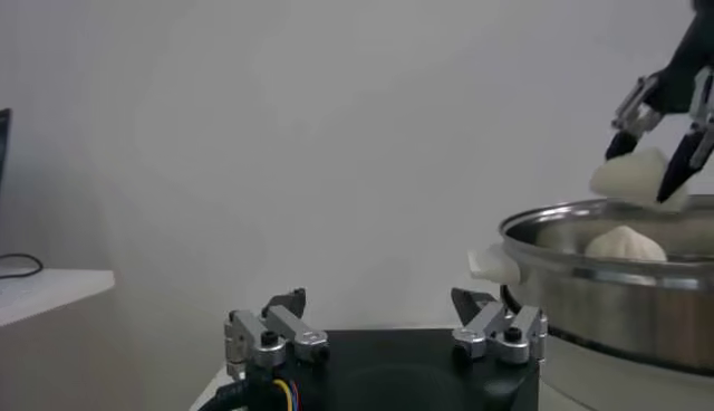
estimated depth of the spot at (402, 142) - 25.0 inches
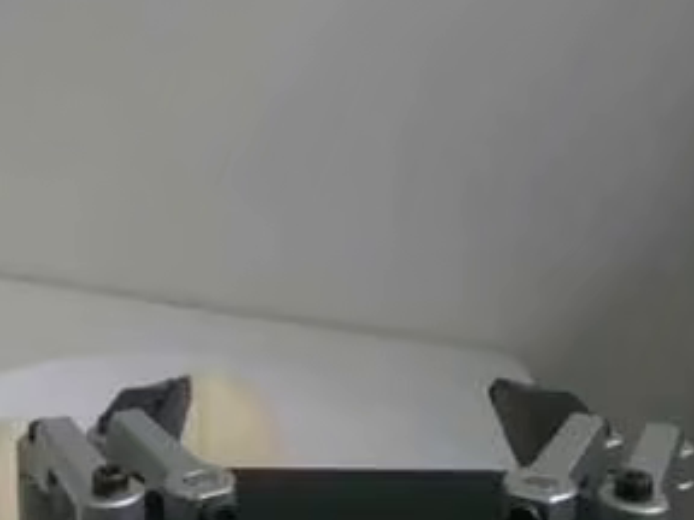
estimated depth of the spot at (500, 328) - 26.1 inches
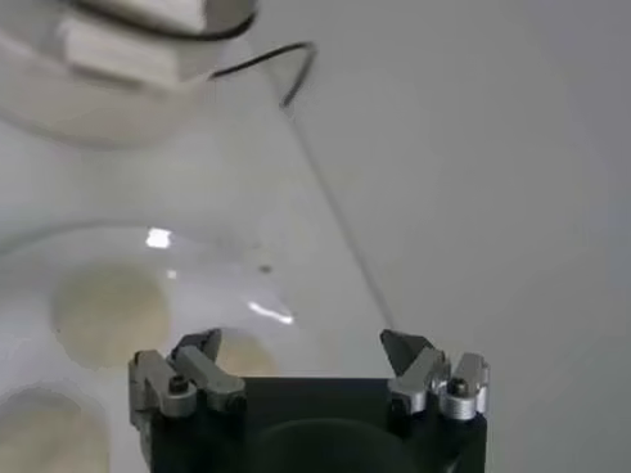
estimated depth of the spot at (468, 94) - 17.5 inches
